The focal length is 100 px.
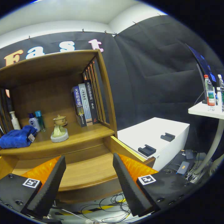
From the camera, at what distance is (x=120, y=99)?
131.3cm

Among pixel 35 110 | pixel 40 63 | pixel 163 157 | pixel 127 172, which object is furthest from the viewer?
pixel 35 110

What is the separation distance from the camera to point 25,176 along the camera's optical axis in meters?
0.052

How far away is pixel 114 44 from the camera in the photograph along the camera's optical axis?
1340mm

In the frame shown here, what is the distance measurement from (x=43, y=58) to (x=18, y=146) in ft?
1.463

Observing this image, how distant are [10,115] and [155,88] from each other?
144.0 cm

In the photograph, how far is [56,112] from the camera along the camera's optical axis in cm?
63.0

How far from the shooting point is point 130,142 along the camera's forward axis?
55.2 cm

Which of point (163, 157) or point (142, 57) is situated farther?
point (142, 57)

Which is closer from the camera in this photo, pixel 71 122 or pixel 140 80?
pixel 71 122

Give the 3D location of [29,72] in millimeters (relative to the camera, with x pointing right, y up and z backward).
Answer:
(-401, 246, -360)

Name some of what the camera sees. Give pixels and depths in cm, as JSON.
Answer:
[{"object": "book spines", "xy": [85, 104], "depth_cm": 52.8}]

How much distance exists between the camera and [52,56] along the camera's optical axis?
0.308m

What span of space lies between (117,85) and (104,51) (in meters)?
0.658

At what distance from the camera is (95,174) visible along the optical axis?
0.299m

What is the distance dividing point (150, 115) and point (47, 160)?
1.245 metres

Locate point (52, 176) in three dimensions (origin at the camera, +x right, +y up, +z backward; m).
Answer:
(-0.055, -0.075, -0.068)

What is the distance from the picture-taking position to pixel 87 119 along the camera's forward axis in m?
0.539
